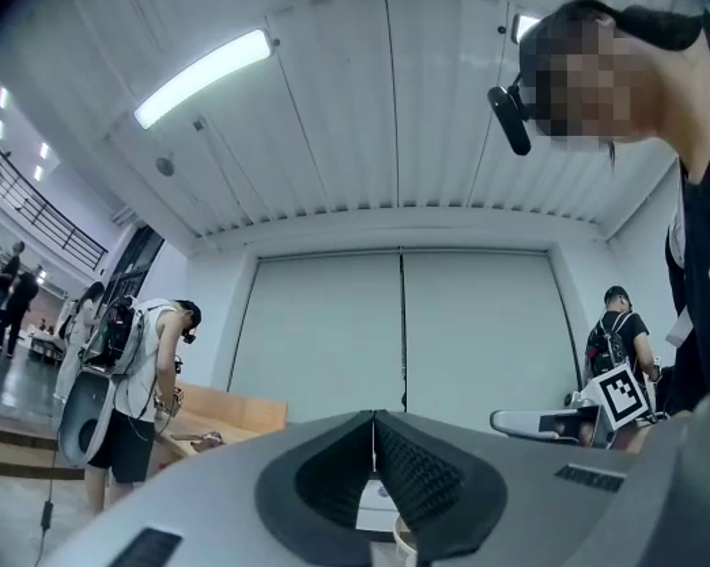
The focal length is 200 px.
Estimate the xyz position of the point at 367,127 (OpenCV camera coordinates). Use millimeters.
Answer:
(85, -1254, 1467)

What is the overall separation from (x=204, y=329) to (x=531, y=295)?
11.253 ft

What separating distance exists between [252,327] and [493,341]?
240.1 cm

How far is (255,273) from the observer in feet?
8.005

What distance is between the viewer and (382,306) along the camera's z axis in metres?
1.913

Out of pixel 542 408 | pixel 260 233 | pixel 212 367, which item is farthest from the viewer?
pixel 260 233

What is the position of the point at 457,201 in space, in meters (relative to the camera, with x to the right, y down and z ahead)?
(1.059, -0.886, 1.975)

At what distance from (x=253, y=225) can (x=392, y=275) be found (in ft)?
6.004

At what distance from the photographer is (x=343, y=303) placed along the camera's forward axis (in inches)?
78.96

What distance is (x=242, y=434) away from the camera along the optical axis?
3.681ft

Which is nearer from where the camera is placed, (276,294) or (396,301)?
(396,301)

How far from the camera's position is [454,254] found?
207.3 centimetres

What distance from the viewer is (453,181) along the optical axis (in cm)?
177.7

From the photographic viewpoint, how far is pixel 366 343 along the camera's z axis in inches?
69.15

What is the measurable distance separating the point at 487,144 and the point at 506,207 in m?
0.806

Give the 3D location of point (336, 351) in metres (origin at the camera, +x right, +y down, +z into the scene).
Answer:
(-0.171, 0.609, 1.770)

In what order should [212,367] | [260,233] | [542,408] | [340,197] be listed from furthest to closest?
[260,233] > [340,197] > [212,367] > [542,408]

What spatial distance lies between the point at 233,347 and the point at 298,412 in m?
1.009

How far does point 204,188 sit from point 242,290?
1239mm

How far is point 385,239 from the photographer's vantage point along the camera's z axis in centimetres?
217.1

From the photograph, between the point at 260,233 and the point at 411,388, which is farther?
the point at 260,233

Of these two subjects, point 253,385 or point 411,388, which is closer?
point 411,388

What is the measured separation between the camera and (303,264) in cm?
237.1
